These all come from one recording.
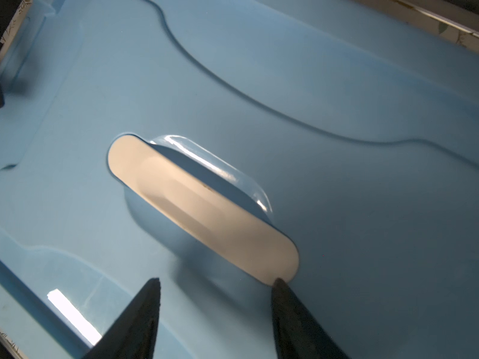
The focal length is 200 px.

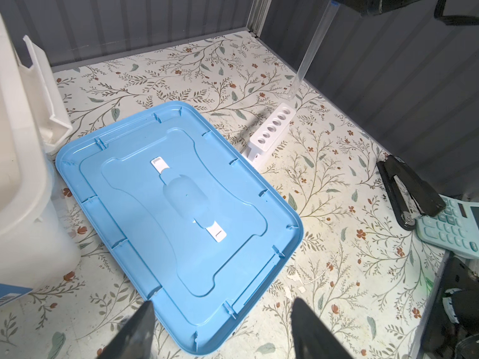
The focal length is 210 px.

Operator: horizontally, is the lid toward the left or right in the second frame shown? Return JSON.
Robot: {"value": "left"}
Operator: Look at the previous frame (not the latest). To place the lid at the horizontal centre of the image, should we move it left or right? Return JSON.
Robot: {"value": "left"}
